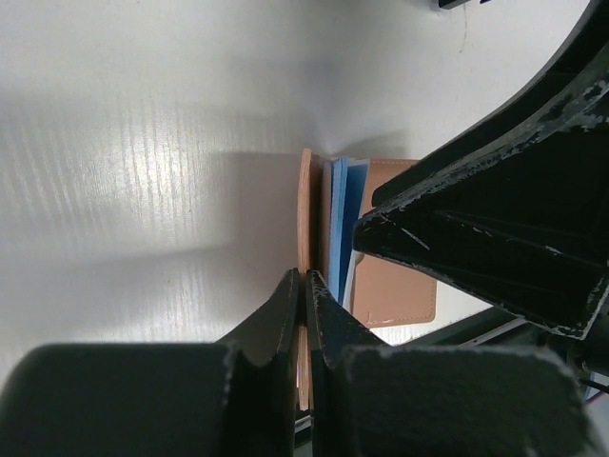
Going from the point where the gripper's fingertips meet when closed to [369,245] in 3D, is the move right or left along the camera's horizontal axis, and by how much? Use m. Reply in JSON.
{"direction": "right", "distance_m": 0.025}

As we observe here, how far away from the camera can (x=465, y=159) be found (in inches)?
4.61

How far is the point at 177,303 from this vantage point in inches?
6.84

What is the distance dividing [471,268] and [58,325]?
159 mm

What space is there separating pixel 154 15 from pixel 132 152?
56 mm

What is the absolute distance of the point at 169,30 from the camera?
155 millimetres

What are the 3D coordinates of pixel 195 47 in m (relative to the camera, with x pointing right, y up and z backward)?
(-0.049, 0.082, -0.161)

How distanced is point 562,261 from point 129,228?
0.521 ft

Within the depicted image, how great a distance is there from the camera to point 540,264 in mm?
112

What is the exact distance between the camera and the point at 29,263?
14.1 cm

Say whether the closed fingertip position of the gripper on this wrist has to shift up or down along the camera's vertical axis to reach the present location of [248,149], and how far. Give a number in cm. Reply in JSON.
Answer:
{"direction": "up", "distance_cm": 5.8}

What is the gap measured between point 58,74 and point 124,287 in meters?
0.086

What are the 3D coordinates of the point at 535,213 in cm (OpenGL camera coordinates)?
(6.7, 0.6, -10.8)

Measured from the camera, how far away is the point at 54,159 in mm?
140

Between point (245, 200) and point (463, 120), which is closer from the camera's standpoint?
point (245, 200)

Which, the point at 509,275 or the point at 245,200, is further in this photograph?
the point at 245,200

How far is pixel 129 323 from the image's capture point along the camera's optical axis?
164mm

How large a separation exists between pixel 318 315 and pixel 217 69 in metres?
0.127

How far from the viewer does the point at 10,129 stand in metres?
0.132

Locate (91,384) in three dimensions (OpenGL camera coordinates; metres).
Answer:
(-0.018, -0.013, -0.032)

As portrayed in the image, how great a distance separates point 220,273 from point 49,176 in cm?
8.1

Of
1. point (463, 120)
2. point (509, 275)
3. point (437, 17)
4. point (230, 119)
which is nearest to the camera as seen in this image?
point (509, 275)

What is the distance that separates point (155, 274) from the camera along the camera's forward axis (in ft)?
0.546

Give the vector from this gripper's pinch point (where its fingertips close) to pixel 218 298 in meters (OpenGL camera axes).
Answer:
(-0.042, -0.014, -0.035)

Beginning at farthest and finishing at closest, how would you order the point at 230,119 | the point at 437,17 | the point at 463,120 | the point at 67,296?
1. the point at 463,120
2. the point at 437,17
3. the point at 230,119
4. the point at 67,296

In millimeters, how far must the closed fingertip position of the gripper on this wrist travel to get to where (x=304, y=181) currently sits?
39

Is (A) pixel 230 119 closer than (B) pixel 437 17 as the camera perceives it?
Yes
